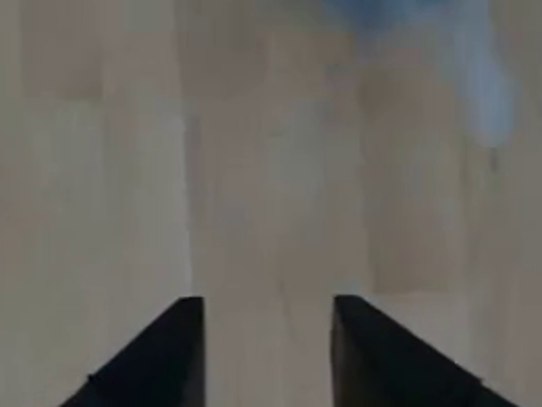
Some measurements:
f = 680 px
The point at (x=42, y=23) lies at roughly 35 cm from the camera.
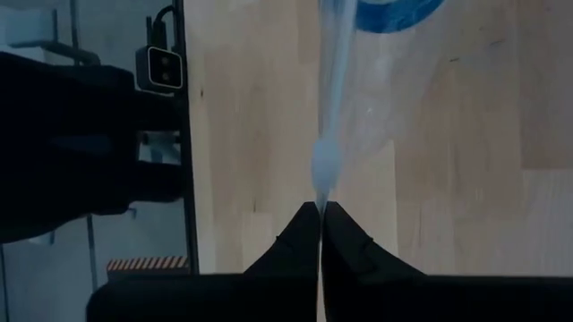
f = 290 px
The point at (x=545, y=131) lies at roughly 19 cm from the camera.
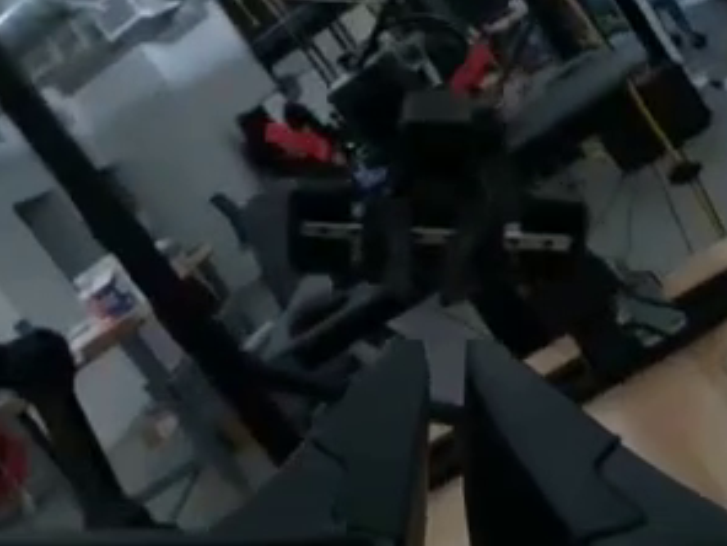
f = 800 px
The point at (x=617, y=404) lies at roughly 82 cm from the camera.
